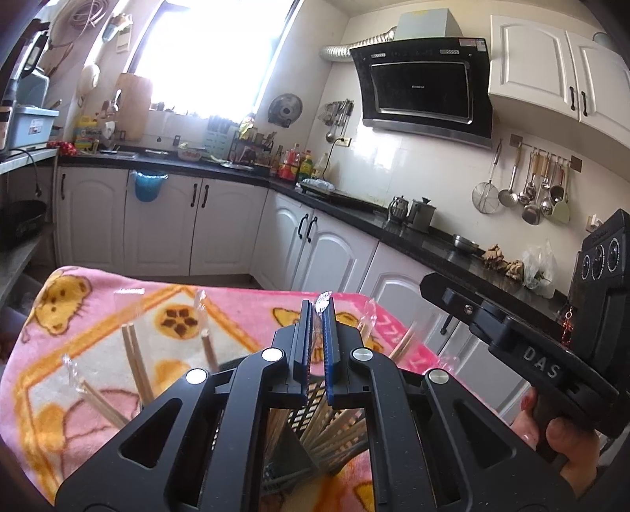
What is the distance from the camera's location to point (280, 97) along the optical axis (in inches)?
65.67

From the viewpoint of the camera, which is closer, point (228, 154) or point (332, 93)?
point (228, 154)

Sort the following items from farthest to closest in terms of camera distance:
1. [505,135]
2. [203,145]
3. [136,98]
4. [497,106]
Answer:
[203,145] → [136,98] → [505,135] → [497,106]

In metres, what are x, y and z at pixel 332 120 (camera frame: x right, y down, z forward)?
(0.149, -1.068, 1.777)

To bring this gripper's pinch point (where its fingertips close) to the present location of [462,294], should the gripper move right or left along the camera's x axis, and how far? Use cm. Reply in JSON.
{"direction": "right", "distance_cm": 9.2}

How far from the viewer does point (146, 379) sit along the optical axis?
0.11 m

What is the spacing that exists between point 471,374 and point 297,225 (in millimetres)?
1005

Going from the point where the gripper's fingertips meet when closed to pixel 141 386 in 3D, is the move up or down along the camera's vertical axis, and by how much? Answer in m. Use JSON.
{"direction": "down", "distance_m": 0.054}

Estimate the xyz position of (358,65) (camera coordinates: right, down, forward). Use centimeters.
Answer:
(28.2, -120.9, 122.1)

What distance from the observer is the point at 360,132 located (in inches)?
63.14

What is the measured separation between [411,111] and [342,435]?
4.921 ft

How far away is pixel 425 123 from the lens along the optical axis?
1130 millimetres

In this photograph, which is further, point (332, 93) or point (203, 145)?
point (332, 93)

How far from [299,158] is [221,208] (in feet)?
2.43

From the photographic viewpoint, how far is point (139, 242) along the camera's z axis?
104.2cm

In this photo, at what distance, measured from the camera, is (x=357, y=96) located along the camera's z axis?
1617 mm

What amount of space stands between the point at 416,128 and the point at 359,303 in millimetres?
1134

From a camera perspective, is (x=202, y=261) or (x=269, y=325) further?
(x=202, y=261)

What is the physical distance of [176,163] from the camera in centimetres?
107.2

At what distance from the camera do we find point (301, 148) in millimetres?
1965

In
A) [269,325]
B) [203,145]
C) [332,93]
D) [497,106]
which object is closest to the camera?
[269,325]

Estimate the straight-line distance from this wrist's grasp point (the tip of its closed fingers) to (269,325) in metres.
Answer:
0.33

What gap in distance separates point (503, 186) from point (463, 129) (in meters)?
0.36

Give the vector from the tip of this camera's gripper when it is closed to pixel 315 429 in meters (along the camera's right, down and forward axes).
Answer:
(0.001, 0.133, 0.054)

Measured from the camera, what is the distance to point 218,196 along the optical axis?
123.7cm

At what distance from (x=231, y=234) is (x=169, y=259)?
40.2cm

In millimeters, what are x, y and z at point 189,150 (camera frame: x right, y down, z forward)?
(-793, -640, 1305)
